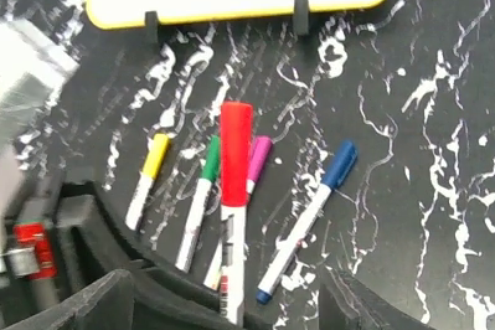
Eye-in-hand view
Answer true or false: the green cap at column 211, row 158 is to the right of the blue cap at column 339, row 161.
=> false
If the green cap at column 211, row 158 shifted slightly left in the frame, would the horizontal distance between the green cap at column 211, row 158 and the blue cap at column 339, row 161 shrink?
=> no
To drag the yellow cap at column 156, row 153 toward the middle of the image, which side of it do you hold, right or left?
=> right
